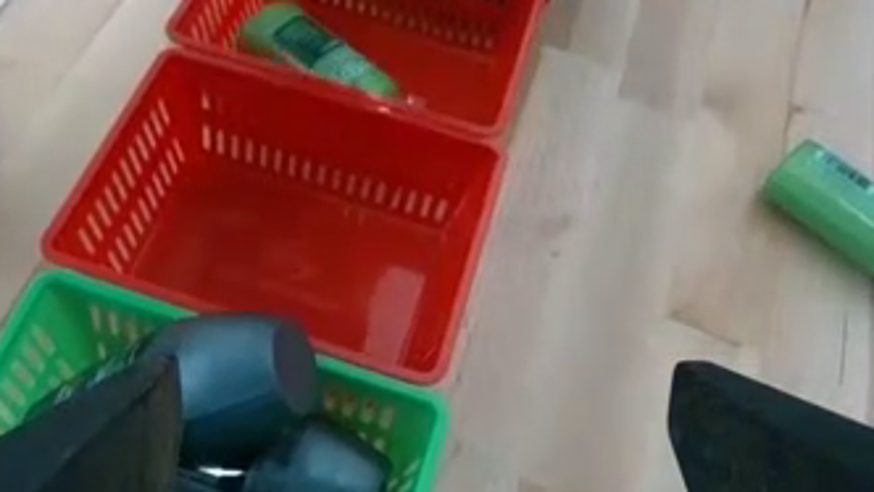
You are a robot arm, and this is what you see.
Nudging the green bottle at (822, 193) sideways with fingers on its left side in the camera's view: toward the gripper or away from the gripper? away from the gripper
If you pull the green basket at (77, 319) toward the centre of the photo, on which side of it are you, right or left? right
From the camera's view, if a tape measure were pulled out from the gripper to reach the green bottle at (822, 193), which way would it extend, left or right? right
